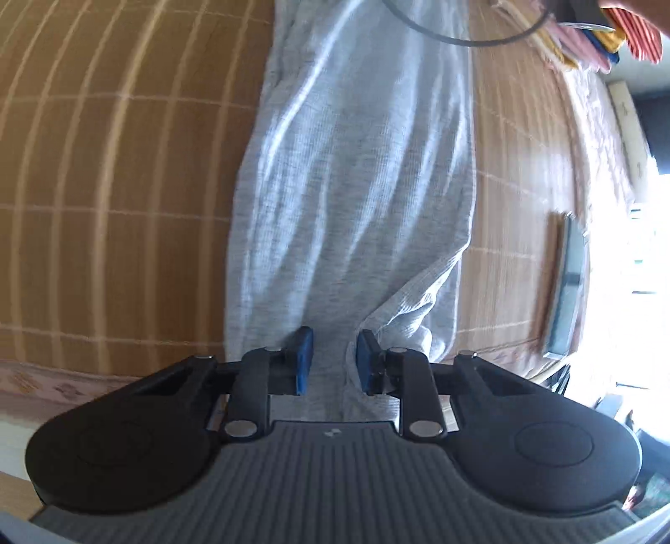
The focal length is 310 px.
[request] Would you say the point at column 237, row 265 sits under 8 inches away from the camera? Answer yes or no.
[reply] Yes.
[request] Would you say the point at column 186, row 232 sits under 10 inches away from the camera? Answer yes or no.
[reply] Yes.
[request] Would you say the point at column 97, row 284 sits under 8 inches away from the camera? Answer yes or no.
[reply] Yes.
[request] Would you say the point at column 86, row 352 sits under 3 inches away from the camera? Answer yes or no.
[reply] No.
